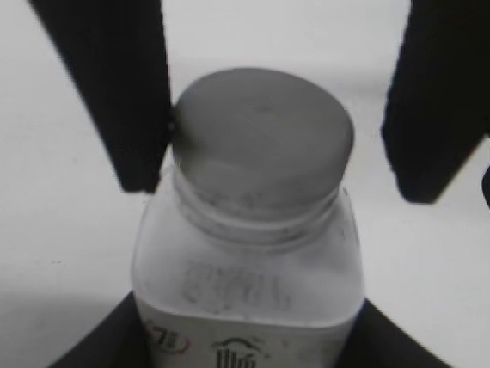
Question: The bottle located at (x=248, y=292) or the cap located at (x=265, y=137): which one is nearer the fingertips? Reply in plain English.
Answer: The bottle is closer.

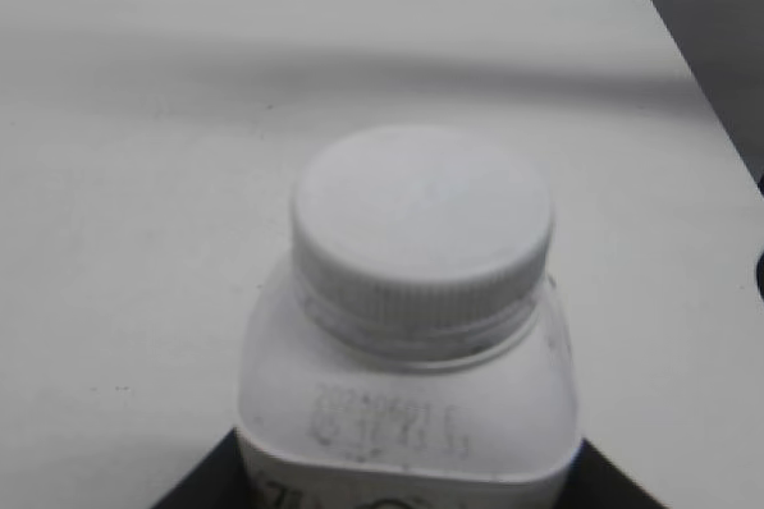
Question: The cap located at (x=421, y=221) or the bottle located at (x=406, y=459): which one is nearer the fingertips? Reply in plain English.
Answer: The bottle is closer.

